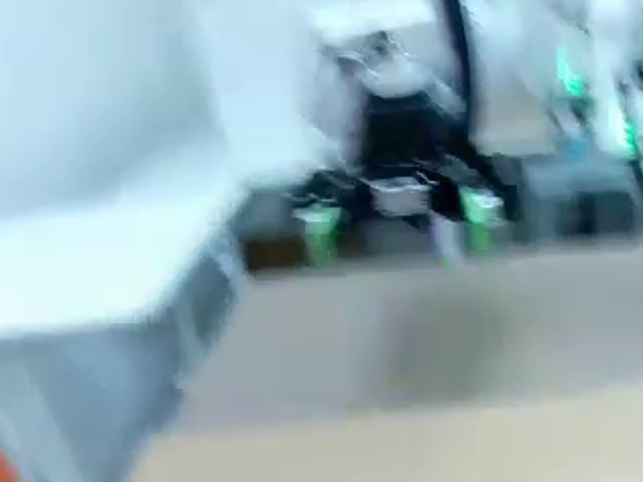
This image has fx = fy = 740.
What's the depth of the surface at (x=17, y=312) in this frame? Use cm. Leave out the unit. 102.9
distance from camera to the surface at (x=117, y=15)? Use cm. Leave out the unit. 255.4
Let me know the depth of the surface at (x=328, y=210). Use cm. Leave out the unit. 50.3
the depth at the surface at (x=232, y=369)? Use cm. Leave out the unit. 75.6
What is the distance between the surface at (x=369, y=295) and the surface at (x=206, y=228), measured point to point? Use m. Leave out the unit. 0.445
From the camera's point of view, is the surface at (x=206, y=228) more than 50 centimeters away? Yes
